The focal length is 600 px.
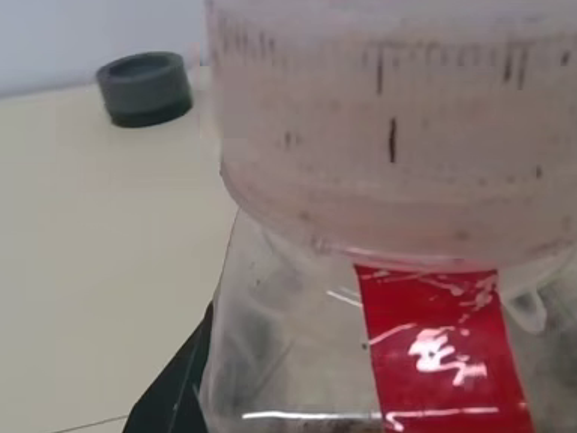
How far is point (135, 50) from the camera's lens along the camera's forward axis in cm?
54.9

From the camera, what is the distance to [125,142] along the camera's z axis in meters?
0.445

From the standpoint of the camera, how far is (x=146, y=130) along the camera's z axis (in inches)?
18.01

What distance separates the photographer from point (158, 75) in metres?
0.448
